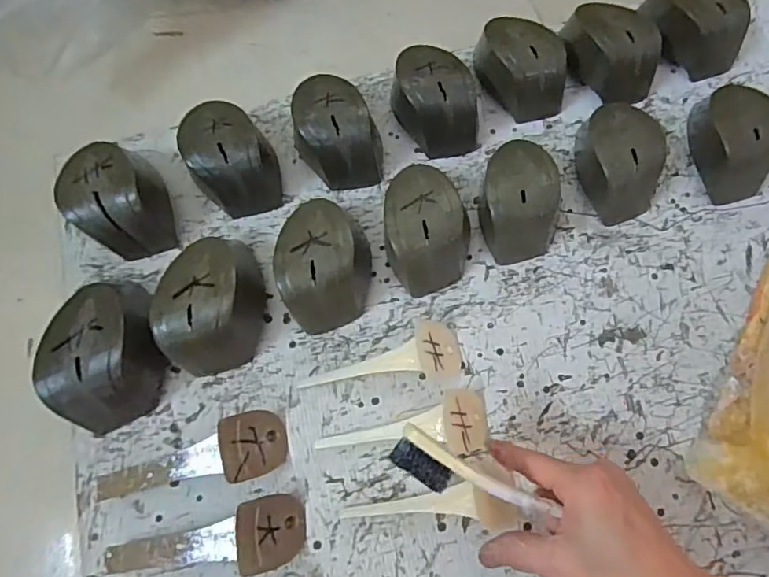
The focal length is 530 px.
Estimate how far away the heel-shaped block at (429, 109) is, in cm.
50.8
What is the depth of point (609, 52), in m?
0.495
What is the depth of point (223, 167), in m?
0.456
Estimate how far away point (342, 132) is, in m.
0.465
